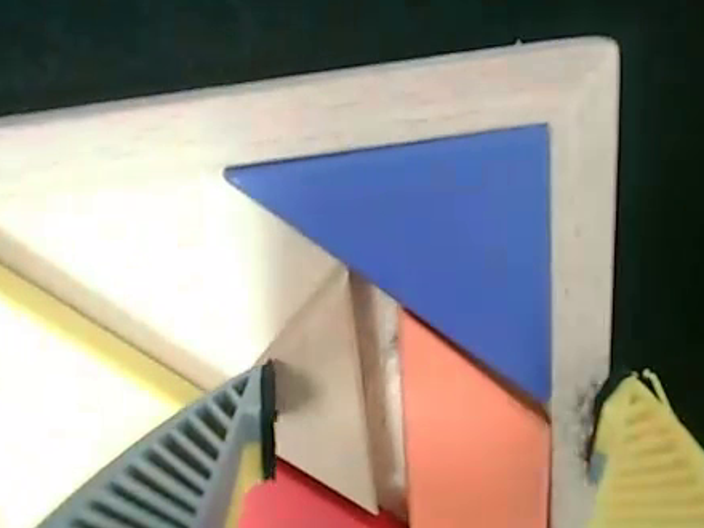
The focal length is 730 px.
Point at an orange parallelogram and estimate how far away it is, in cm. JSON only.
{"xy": [472, 464], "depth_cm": 12.9}
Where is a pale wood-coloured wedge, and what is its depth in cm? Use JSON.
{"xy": [322, 384], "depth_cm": 12.5}
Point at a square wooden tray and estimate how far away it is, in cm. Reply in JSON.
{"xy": [216, 112], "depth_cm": 10.7}
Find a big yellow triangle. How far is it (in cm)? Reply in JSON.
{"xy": [16, 368], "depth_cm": 12.4}
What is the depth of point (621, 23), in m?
0.106
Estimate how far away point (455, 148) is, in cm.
10.8
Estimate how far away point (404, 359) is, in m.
0.121
